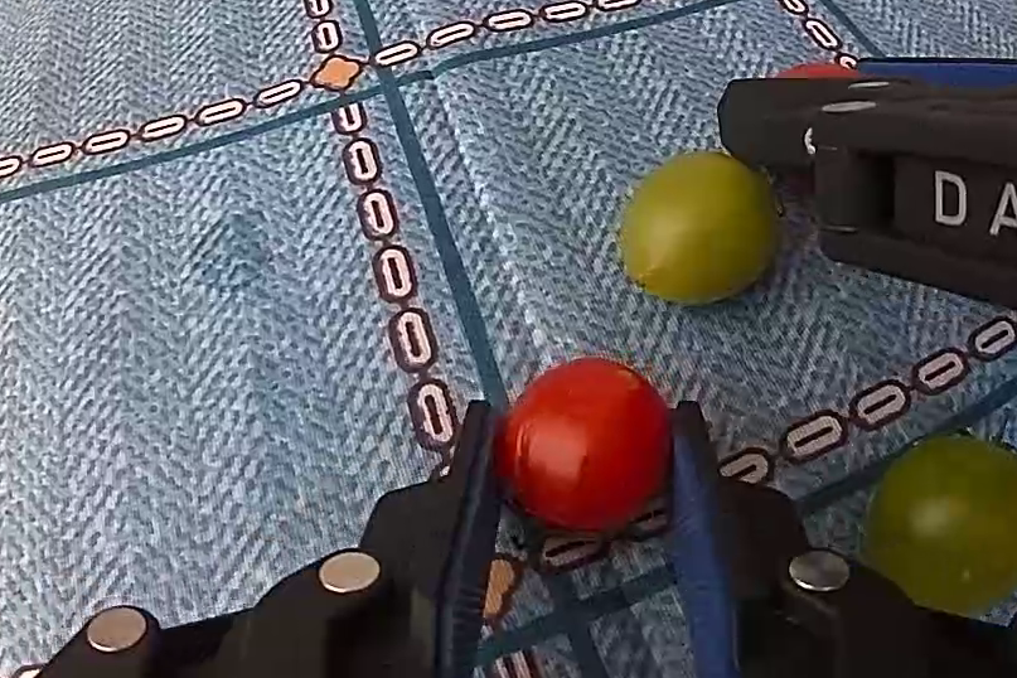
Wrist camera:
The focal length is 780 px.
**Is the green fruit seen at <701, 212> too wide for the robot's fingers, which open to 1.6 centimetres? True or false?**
True

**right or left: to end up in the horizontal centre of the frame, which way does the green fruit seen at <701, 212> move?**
Left

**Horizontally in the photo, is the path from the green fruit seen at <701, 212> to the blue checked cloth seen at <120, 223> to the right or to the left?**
Left

